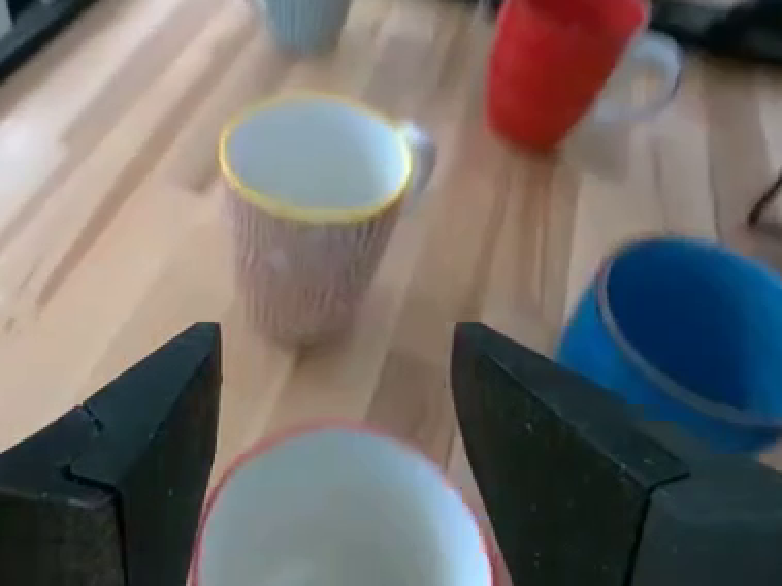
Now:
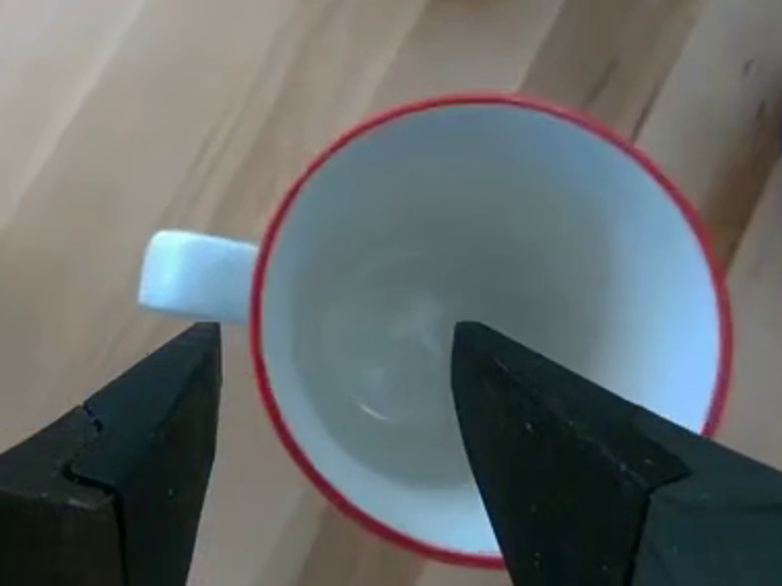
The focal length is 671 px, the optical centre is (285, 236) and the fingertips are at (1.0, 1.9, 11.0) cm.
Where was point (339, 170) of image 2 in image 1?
[246, 470]
